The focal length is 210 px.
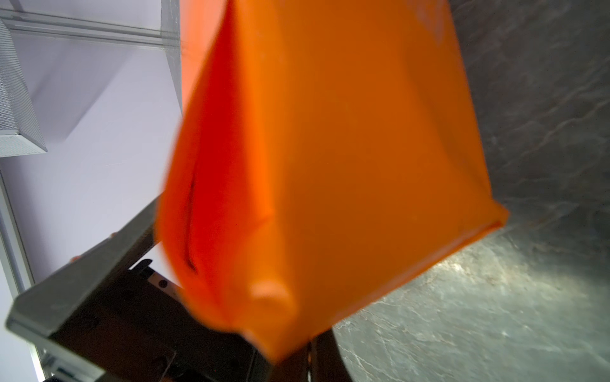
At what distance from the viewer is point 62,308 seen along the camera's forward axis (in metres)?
0.092

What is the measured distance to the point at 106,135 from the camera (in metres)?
0.567

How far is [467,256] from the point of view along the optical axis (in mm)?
105

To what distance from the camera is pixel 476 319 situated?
10.8 cm

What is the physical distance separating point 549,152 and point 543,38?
0.119 feet

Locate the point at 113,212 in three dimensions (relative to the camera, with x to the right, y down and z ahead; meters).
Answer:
(-0.511, 0.071, 0.559)

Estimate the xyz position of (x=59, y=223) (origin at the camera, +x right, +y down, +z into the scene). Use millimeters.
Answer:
(-597, 90, 512)

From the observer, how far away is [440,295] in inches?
4.75

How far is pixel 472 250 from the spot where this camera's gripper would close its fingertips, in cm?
8.3

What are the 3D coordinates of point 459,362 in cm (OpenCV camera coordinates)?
(8.5, 9.4, 12.0)

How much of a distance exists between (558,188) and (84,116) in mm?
835

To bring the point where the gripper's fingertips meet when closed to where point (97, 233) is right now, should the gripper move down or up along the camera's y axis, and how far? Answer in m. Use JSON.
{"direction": "down", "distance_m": 0.066}

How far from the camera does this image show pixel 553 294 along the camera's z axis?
8.4 cm

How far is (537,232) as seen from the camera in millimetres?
84

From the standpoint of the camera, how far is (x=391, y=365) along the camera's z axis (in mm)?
164

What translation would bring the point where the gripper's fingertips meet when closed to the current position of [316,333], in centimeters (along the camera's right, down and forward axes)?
(0.3, -0.7, -2.8)

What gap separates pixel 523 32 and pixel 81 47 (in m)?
0.867

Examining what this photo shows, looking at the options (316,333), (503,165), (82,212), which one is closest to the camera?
(316,333)

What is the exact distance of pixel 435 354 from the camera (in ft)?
0.431

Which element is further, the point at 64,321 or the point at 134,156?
the point at 134,156

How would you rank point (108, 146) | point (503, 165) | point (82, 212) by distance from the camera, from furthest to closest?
point (108, 146) > point (82, 212) > point (503, 165)

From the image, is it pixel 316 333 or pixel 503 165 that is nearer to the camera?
pixel 316 333

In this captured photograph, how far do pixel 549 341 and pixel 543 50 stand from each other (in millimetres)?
106

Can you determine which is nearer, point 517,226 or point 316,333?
point 316,333

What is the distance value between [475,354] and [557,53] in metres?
0.132

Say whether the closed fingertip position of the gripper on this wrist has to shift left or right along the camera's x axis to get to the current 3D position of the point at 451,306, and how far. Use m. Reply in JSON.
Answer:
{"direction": "right", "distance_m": 0.079}

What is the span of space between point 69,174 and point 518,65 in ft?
2.641
